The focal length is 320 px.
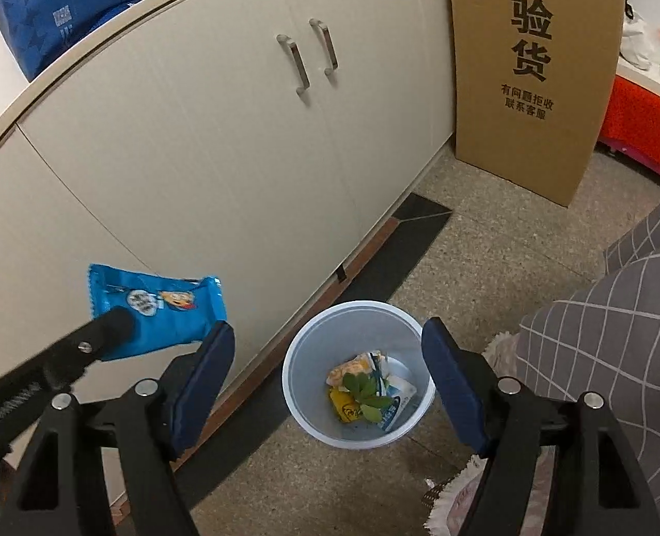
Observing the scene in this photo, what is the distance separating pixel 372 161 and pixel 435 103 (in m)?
0.311

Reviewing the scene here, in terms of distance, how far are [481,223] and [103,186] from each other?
2.981ft

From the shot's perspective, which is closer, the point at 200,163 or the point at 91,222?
the point at 91,222

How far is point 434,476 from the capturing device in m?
0.571

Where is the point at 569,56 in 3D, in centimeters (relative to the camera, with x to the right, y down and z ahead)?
(56.9, -47.6, 45.4)

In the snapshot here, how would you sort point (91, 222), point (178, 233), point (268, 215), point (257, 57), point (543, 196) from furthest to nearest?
point (543, 196), point (268, 215), point (178, 233), point (257, 57), point (91, 222)

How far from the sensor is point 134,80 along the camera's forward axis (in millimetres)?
261

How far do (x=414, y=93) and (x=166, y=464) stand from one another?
0.825m

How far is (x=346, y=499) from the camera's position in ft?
1.927

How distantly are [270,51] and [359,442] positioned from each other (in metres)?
0.585

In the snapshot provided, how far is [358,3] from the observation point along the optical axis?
1.367ft

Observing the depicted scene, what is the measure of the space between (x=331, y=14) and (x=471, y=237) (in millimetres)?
685

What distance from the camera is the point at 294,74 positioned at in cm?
42.1

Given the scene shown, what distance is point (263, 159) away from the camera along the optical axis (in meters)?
0.470

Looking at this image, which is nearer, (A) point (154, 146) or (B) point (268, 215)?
(A) point (154, 146)

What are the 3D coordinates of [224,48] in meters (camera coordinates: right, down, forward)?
(-0.136, -0.277, 0.319)

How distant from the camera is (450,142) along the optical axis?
1024 millimetres

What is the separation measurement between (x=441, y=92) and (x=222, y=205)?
2.337 feet

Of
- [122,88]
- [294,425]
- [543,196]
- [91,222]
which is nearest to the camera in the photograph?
[122,88]

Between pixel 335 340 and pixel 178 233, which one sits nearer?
pixel 178 233

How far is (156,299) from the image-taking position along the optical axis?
0.168 meters

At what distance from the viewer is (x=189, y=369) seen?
86mm

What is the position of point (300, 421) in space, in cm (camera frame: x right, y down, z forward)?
(-4.5, 24.5, 46.4)
